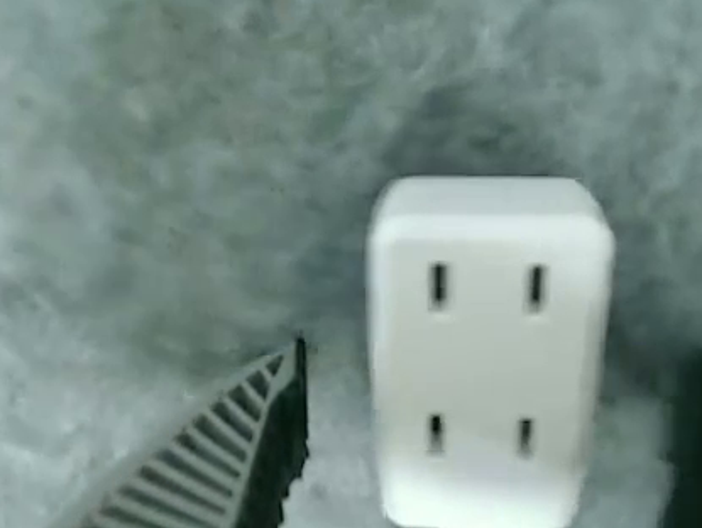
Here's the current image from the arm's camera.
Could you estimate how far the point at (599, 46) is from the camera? 10.2 cm.
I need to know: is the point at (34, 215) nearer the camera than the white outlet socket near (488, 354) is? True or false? False.
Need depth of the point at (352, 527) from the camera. 14.1 cm.
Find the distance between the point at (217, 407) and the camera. 10.8 cm.
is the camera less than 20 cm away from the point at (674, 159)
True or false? True.
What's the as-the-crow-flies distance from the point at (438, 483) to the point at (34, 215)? 7.8 cm.
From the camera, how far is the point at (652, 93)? 10.4 cm.
